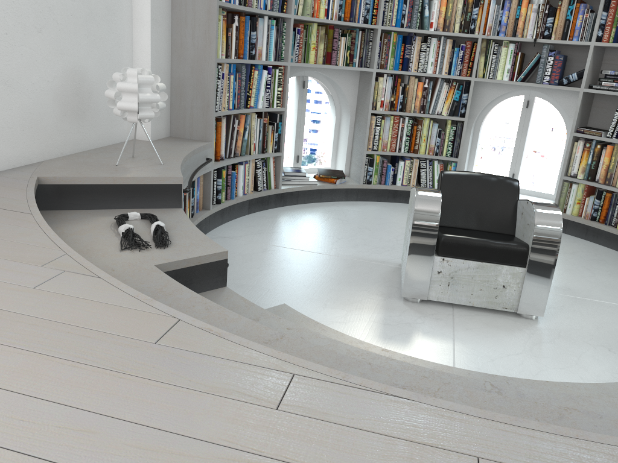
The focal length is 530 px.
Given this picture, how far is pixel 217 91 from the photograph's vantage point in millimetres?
3882

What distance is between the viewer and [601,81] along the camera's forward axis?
4.52 meters

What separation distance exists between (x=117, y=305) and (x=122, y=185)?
1.44 m

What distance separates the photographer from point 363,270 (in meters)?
3.62

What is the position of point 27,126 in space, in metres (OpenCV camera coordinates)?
(-1.45, -0.46, 2.76)

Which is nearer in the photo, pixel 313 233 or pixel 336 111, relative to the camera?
pixel 313 233

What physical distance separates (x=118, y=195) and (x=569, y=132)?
4.29 metres

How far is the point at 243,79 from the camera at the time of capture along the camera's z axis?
4.16m

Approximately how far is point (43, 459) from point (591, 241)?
4.79 m

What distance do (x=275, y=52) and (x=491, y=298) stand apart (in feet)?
8.73

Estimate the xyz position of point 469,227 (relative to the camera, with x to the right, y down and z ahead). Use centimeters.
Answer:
(103, 8, 343)

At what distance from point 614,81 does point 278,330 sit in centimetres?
388

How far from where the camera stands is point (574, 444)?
1052mm

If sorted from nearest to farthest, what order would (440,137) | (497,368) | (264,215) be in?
1. (497,368)
2. (264,215)
3. (440,137)

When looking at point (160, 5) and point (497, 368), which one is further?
point (160, 5)

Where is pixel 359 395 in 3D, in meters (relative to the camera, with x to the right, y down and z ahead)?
(0.11, 0.39, 1.14)

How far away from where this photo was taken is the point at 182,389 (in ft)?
3.64

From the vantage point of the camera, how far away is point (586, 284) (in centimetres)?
373

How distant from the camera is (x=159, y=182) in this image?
2802 millimetres

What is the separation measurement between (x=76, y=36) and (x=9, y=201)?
127cm

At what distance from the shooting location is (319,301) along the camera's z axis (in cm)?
311

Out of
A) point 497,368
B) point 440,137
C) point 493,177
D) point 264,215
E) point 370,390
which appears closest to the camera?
point 370,390

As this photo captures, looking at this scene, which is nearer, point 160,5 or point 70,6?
point 70,6
